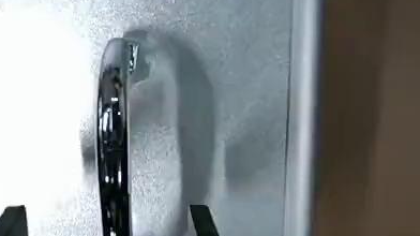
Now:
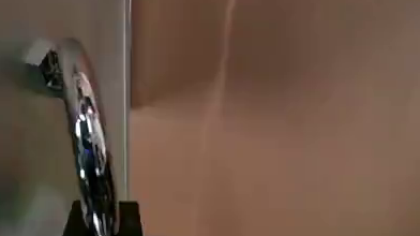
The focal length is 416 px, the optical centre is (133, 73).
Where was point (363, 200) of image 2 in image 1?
out of view
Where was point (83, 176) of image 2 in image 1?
moved
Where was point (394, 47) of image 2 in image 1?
out of view
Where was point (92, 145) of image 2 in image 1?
moved
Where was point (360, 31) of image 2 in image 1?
out of view
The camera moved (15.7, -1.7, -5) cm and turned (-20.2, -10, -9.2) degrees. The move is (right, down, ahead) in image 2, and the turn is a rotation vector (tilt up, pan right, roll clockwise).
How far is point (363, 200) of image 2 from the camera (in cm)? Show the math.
Same point in image 1: out of view, so can't triangulate
Depth by eye ≈ 35.5 cm
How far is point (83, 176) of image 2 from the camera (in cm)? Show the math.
Same point in image 1: it moved, so can't triangulate
Depth by eye ≈ 13.0 cm
